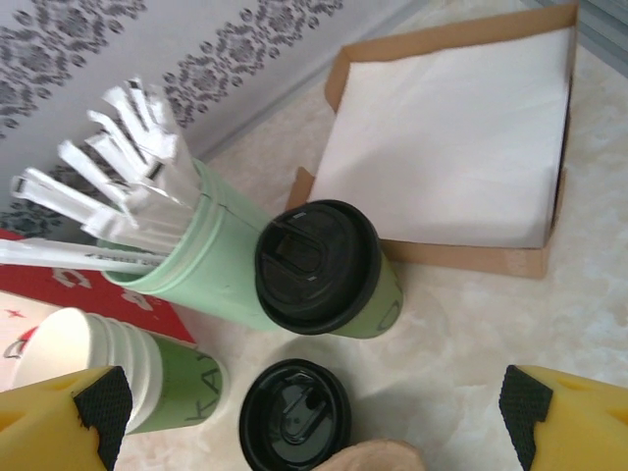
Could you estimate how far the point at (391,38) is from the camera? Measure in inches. 14.9 in
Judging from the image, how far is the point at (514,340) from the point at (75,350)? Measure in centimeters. 31.1 cm
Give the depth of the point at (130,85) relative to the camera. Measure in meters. 0.252 m
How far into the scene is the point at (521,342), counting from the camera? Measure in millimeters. 270 mm
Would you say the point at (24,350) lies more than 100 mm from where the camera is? yep
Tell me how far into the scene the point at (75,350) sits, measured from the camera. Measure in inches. 10.6 in
